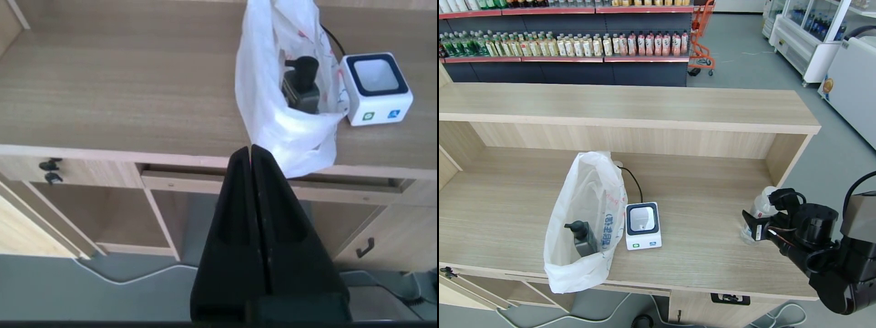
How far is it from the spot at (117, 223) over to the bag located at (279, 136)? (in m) ~0.820 metres
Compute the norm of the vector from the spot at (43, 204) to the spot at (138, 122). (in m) ~0.429 metres
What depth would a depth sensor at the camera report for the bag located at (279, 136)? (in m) ~0.380 metres
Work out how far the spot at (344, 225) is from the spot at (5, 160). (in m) ~0.810 metres
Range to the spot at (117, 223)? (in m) ~1.036 metres
